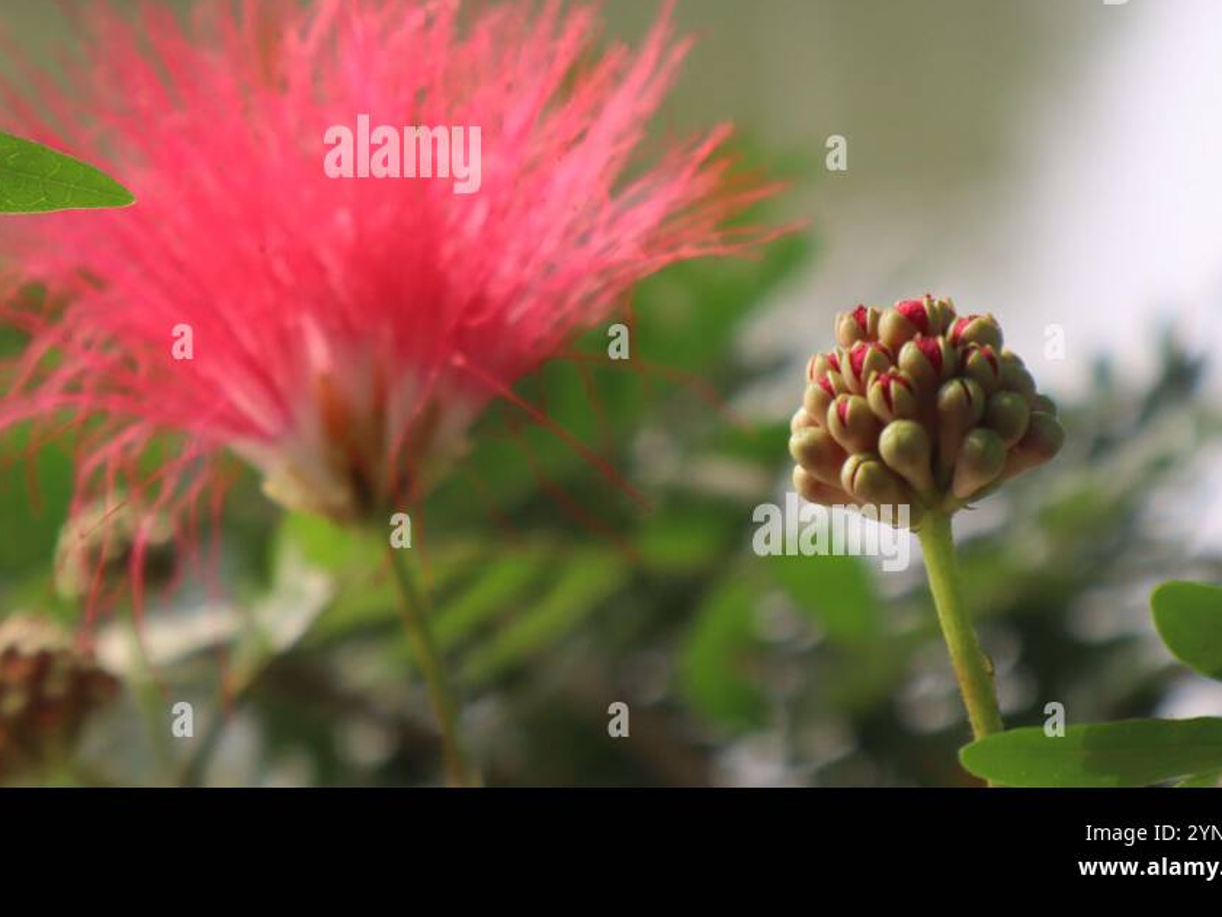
### In this image, is the green flower bud cluster at (917, 411) narrower than 3 centimeters? Return a boolean.
true

### hey which is further back, the green flower bud cluster at (917, 411) or the green stem at (427, 664)
The green stem is further.

